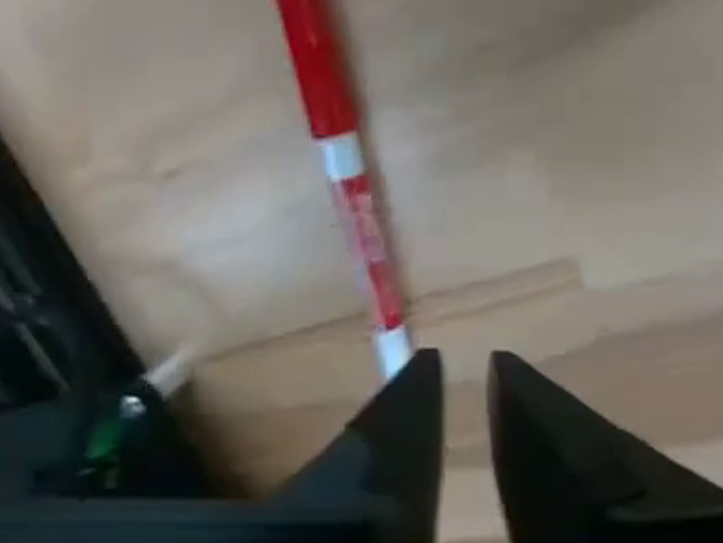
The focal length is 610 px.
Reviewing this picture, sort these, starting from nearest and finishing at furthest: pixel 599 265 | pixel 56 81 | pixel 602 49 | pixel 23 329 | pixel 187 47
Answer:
pixel 602 49 < pixel 599 265 < pixel 187 47 < pixel 56 81 < pixel 23 329

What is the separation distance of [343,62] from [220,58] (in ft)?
0.13

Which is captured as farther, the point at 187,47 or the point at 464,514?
the point at 464,514

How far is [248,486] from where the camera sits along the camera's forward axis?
26.2 cm

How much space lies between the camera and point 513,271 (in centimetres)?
17.0

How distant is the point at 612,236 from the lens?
155mm

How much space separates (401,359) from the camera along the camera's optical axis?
0.19m

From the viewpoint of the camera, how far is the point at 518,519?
8.5 centimetres

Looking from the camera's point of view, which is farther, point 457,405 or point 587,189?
point 457,405

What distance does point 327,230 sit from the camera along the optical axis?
189 mm

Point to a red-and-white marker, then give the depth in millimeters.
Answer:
(341, 172), 171 millimeters

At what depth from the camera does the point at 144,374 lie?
249mm

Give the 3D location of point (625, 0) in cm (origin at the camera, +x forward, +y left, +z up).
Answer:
(13.1, -5.9, 6.1)

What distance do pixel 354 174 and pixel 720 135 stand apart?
0.307 ft

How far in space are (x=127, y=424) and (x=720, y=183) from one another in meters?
0.21

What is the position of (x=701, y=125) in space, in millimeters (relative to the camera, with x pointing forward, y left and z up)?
(135, -80, 34)

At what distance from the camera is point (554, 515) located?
70 millimetres

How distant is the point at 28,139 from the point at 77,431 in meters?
0.10
